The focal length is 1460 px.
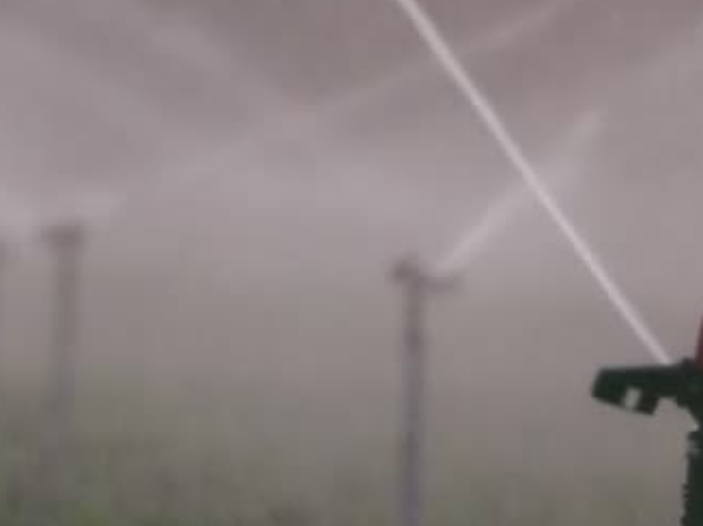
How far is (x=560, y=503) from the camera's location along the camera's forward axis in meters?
11.0

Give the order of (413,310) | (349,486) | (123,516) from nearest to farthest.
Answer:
(413,310), (123,516), (349,486)

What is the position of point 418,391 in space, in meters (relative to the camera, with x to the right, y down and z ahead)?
(0.29, 0.57, 6.46)

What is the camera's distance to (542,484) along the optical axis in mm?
11771

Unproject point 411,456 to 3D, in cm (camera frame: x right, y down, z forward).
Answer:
(27, 85, 647)

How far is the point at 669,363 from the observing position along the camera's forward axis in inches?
103

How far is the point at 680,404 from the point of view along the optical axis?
2.66 metres

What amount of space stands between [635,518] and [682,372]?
8257 mm

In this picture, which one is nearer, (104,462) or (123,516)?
(123,516)

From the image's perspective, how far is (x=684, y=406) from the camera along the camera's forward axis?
8.65 ft

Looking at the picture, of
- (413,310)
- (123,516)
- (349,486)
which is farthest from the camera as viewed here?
(349,486)

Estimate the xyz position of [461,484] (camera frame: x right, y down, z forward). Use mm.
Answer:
(866, 1748, 11544)

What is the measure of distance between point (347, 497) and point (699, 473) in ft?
28.2

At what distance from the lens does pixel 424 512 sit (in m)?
10.3

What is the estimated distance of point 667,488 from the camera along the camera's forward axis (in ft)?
38.4

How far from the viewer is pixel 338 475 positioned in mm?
11941

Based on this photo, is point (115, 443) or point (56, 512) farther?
point (115, 443)

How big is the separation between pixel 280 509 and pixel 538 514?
1.87 m

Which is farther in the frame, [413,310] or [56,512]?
[56,512]

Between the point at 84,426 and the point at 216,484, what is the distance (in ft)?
8.19

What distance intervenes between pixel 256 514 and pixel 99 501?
3.54 ft

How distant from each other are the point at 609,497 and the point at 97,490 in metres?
3.88

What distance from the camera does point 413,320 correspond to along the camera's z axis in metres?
6.65
